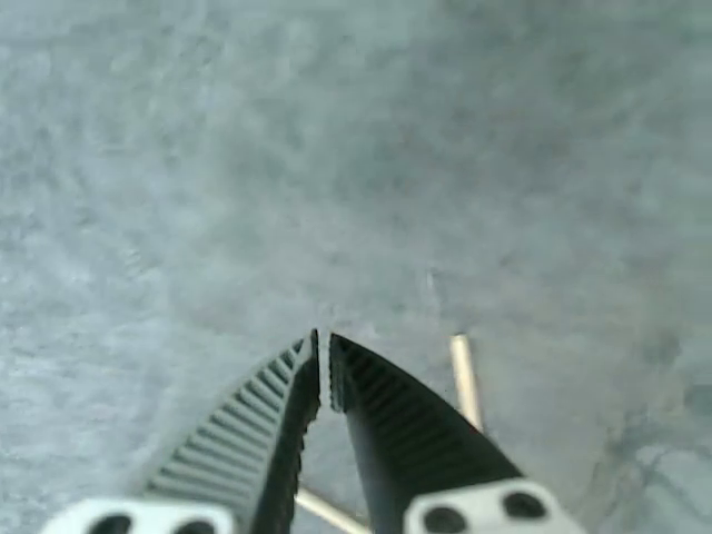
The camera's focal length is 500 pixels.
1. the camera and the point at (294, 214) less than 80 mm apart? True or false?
False.
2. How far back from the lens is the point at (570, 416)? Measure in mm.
It's 205 mm away.
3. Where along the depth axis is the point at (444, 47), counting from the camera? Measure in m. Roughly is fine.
That's 0.14 m.
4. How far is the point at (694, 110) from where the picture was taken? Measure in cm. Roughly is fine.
Looks like 15 cm.
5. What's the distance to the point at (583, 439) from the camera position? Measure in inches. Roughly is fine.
Somewhere near 8 in.
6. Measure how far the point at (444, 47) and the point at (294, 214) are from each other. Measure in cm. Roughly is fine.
Straight line: 7 cm.
